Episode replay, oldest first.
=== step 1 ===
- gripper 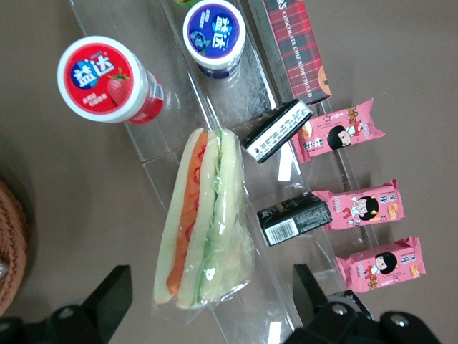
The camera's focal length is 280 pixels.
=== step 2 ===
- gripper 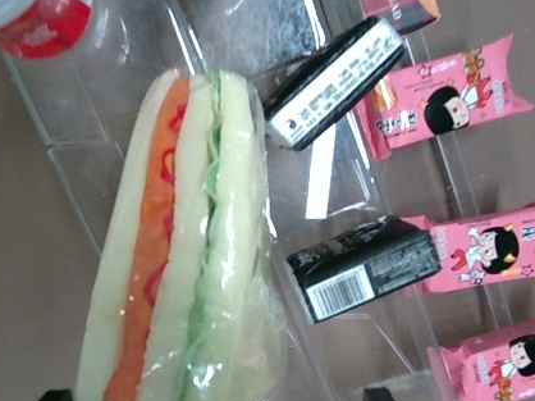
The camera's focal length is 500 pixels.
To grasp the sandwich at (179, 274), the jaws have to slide left.
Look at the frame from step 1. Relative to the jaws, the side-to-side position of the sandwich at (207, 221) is 8 mm left.
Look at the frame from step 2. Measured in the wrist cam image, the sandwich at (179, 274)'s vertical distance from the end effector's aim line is 36 mm up.
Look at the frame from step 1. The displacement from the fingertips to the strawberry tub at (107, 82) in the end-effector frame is 71 mm left, 108 mm up and 37 mm forward.
